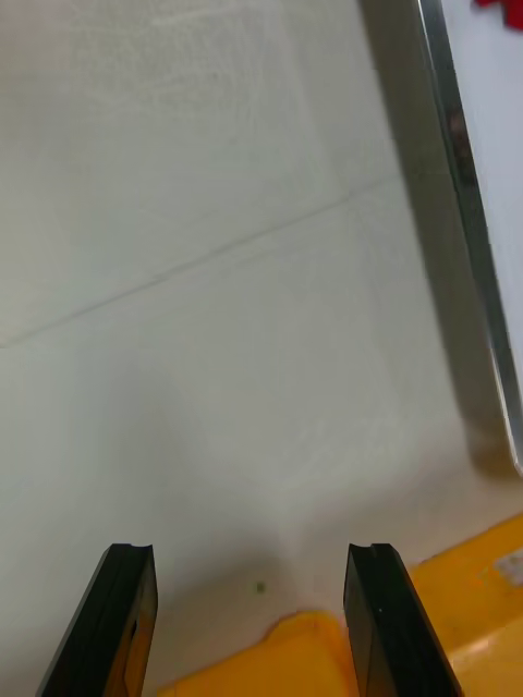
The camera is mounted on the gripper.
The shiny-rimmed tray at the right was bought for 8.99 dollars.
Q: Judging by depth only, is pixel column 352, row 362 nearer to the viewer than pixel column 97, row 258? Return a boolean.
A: False
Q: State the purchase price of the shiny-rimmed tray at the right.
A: The tray was bought for 8.99 dollars.
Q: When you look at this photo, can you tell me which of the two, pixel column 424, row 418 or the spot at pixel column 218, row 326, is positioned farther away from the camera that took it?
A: pixel column 424, row 418
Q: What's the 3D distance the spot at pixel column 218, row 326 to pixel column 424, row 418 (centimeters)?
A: 13
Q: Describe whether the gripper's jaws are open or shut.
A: The gripper's jaws are open, with a wide gap between them.
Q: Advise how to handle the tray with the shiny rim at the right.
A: Grip it firmly by the rim and keep it level so that anything on it doesn't slide off.
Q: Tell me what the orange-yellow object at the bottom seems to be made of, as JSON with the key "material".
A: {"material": "plastic"}
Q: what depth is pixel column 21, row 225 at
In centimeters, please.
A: 18
